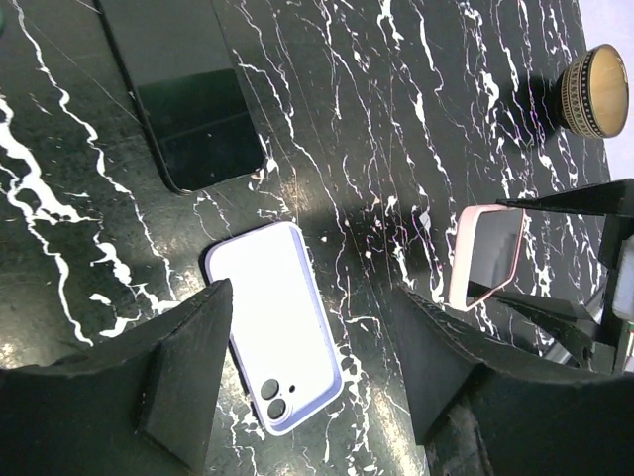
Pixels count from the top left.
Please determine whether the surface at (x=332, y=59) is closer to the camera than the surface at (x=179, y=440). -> No.
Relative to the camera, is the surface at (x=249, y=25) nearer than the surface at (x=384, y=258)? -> Yes.
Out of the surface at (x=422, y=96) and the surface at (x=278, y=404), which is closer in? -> It's the surface at (x=278, y=404).
